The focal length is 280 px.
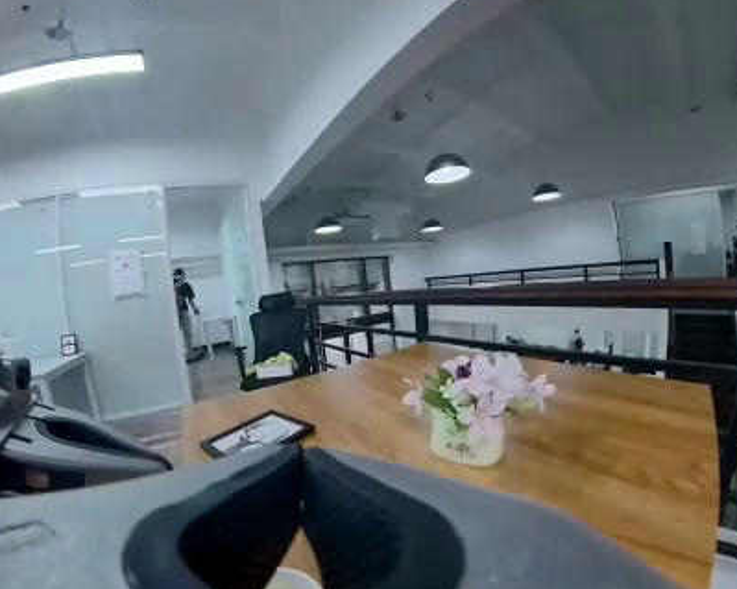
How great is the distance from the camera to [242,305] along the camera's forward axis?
3430 mm

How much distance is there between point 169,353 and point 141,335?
349mm

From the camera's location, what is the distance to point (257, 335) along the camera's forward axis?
2.23m

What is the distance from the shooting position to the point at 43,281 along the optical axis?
5.134 ft

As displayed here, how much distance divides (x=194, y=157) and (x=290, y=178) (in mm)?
1186

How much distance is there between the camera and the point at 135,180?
2.13 m

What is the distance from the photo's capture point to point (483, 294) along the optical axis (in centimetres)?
113.3

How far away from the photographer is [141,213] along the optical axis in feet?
7.25

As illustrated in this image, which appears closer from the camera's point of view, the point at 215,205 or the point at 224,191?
the point at 224,191

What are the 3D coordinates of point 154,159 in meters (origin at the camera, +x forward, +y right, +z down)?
(2.243, -2.176, -1.501)

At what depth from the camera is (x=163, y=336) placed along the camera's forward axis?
7.588ft

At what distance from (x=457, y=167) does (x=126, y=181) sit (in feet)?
11.53

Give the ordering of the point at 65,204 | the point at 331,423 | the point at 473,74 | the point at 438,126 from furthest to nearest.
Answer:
the point at 438,126 > the point at 473,74 > the point at 65,204 > the point at 331,423

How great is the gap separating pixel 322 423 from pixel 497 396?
38.7 centimetres

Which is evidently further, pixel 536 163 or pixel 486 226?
pixel 486 226

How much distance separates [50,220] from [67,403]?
1.89 metres

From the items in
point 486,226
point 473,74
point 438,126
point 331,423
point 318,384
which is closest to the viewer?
point 331,423

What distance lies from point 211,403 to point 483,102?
4.74 metres

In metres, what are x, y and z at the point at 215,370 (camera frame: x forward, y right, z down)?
(3.646, -2.258, 1.145)

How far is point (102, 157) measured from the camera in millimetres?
1900

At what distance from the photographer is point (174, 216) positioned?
300.5 centimetres

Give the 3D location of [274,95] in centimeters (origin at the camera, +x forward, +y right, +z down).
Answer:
(249.2, -88.1, -212.8)
